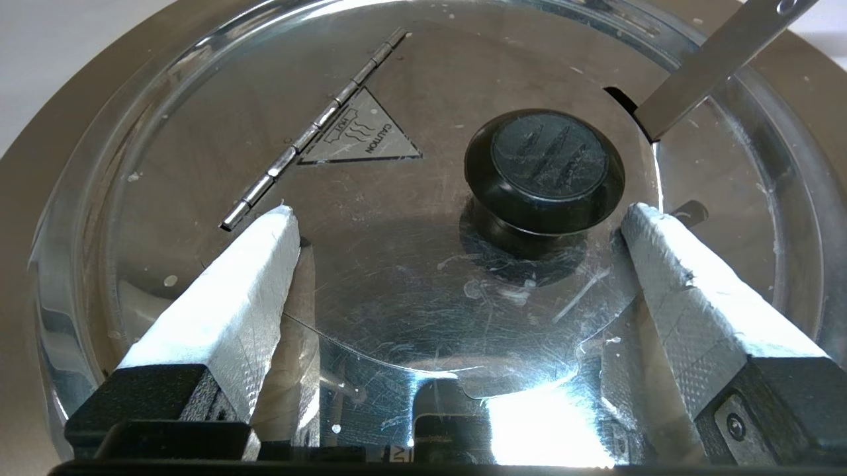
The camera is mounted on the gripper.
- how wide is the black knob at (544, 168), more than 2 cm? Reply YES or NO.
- YES
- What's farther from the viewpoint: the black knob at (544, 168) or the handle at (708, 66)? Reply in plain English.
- Between the black knob at (544, 168) and the handle at (708, 66), the object deeper in the scene is the handle.
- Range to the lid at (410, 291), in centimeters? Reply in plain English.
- The lid at (410, 291) sits 12.3 cm from the camera.
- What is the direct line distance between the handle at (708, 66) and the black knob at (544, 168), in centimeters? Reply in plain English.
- A straight line from the handle at (708, 66) to the black knob at (544, 168) would be 7.5 cm long.
